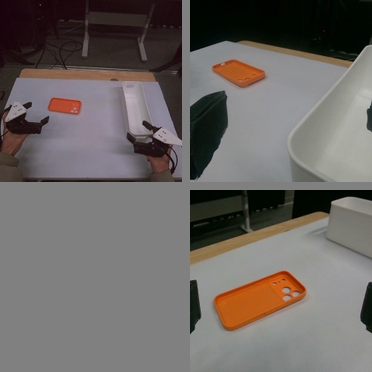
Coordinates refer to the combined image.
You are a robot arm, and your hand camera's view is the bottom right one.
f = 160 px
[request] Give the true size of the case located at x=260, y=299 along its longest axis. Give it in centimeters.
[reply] approximately 15.3 centimeters
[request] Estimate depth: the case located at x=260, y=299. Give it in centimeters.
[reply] approximately 28.6 centimeters
